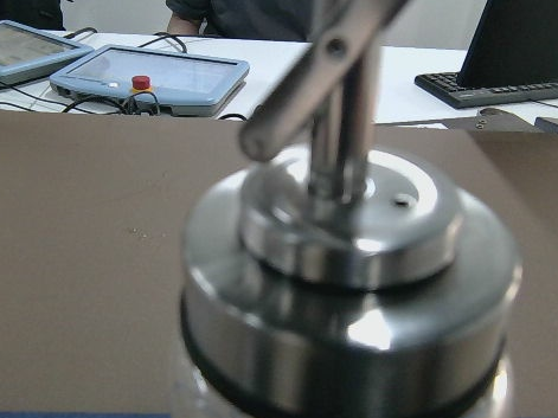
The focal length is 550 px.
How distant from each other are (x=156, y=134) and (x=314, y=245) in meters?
0.47

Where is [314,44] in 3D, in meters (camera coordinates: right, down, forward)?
(0.010, -0.045, 0.150)

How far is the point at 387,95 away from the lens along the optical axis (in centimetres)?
101.2

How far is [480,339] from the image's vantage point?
0.16 metres

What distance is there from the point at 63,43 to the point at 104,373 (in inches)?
36.12

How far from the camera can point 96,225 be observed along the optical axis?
44.0 cm

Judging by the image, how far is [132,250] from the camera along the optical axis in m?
0.41

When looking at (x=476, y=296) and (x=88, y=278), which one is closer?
(x=476, y=296)

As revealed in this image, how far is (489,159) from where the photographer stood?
590 mm

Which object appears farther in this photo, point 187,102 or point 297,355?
point 187,102

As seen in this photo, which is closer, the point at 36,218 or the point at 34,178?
the point at 36,218

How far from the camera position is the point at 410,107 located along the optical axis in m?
0.97

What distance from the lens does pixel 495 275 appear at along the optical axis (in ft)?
0.58

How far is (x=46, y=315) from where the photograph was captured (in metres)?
0.35

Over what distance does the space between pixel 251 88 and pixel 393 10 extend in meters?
0.87

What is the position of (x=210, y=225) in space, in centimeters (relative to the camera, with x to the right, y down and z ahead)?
(-2.4, 0.6, 18.7)

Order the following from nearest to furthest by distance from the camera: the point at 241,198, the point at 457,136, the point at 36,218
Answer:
the point at 241,198
the point at 36,218
the point at 457,136

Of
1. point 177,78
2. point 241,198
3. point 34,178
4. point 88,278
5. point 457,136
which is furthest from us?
point 177,78

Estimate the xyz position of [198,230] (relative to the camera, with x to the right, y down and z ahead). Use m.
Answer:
(-0.027, 0.007, 0.186)

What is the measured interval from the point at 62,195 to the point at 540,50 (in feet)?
1.92

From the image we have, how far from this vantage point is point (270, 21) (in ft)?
4.86

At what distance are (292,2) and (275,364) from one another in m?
1.44

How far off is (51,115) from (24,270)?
277 mm
